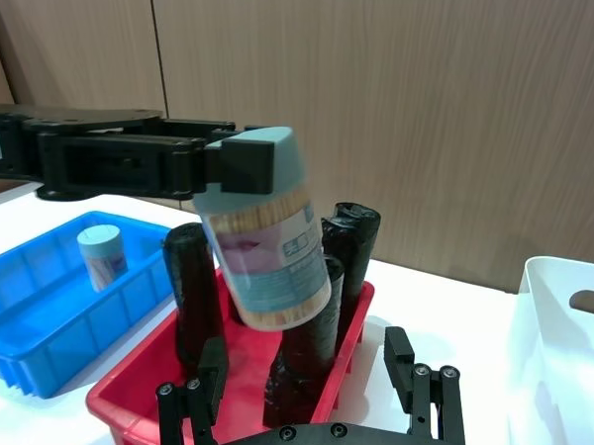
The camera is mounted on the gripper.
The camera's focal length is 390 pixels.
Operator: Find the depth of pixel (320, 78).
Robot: 52.3 cm.
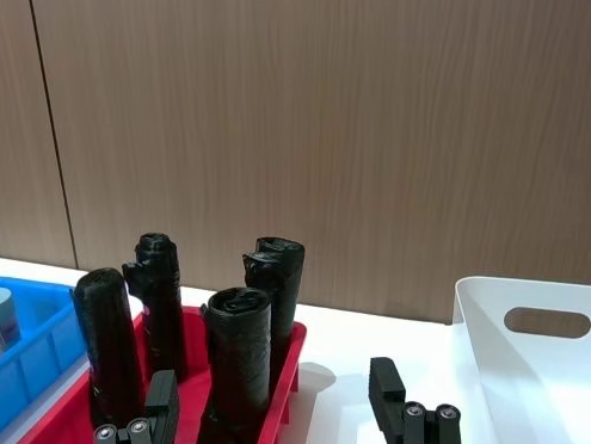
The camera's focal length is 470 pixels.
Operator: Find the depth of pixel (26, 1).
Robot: 60.3 cm.
